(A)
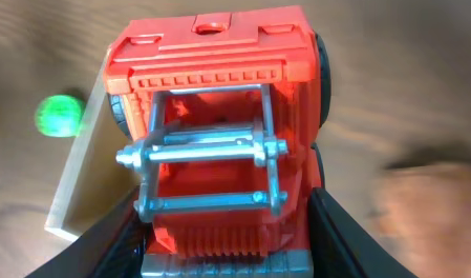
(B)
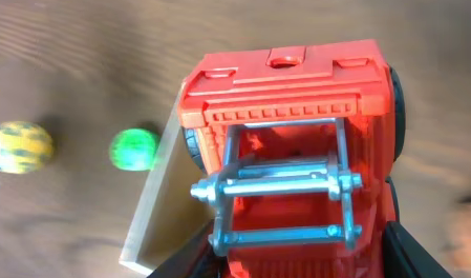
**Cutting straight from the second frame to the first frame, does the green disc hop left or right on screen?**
Left.

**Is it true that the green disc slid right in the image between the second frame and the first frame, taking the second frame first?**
No.

